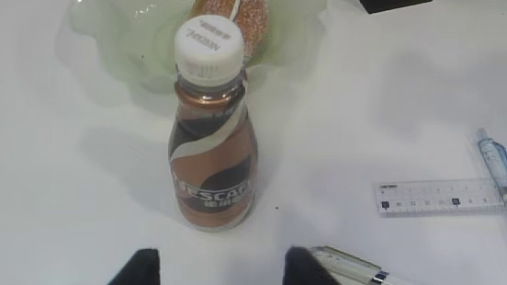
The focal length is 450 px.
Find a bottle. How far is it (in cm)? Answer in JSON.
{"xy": [211, 146], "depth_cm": 24.6}
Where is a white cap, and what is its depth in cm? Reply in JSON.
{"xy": [209, 40], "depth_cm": 20.4}
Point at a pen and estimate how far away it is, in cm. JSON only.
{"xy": [336, 261], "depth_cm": 31.0}
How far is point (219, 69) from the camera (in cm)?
20.5
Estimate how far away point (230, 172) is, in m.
0.264
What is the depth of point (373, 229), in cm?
33.1
